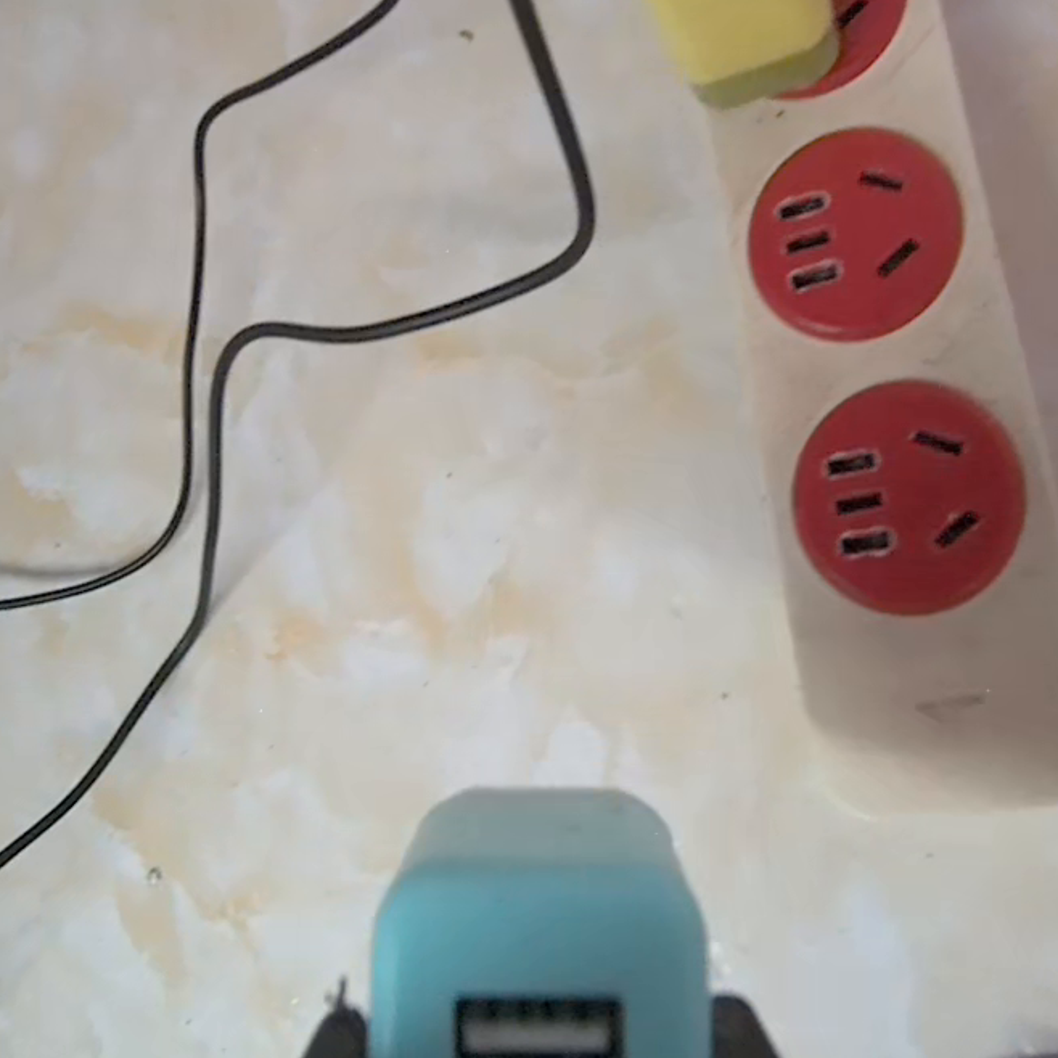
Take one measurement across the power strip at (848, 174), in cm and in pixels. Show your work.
Physical size ≈ 4.3 cm
Edge pixels: (731, 198), (973, 149)
Size in pixels = sqrt((973 - 731)^2 + (198 - 149)^2) = 247 px
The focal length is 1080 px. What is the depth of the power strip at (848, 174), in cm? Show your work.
Depth = focal length * physical size / size in pixels = 1080 * 4.3 / 247 = 18.8 cm
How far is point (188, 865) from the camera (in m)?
0.258
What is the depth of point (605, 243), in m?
0.246
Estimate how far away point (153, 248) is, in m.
0.297
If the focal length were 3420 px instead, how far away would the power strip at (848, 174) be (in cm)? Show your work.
Depth = focal length * physical size / size in pixels = 3420 * 4.3 / 247 = 59.5 cm
